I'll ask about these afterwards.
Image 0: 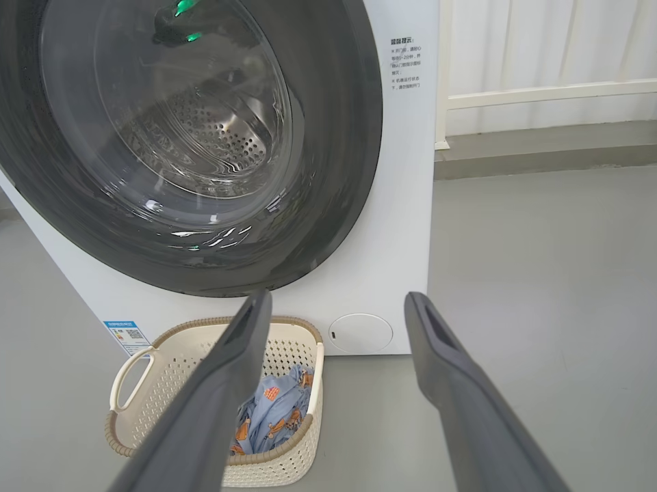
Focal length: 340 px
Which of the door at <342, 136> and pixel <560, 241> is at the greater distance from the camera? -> Pixel <560, 241>
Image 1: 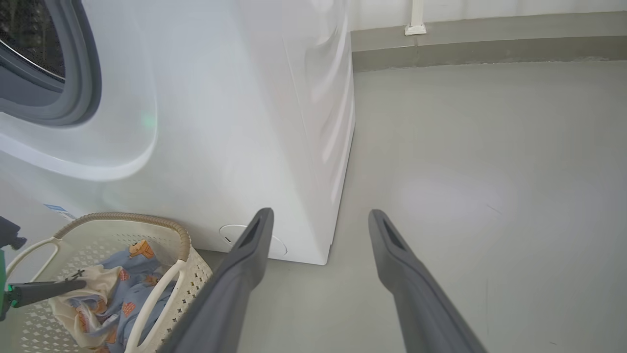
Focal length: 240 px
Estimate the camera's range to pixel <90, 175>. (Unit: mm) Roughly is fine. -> About 333 mm
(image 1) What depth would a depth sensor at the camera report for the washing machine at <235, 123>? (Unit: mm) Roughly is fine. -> About 198 mm
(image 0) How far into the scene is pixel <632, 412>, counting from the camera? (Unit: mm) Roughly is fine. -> About 470 mm
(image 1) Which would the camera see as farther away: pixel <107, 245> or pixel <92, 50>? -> Pixel <107, 245>
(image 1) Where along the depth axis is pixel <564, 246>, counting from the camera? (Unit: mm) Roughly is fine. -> About 348 mm
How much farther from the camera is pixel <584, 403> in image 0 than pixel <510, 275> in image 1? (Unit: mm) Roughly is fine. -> 157 mm
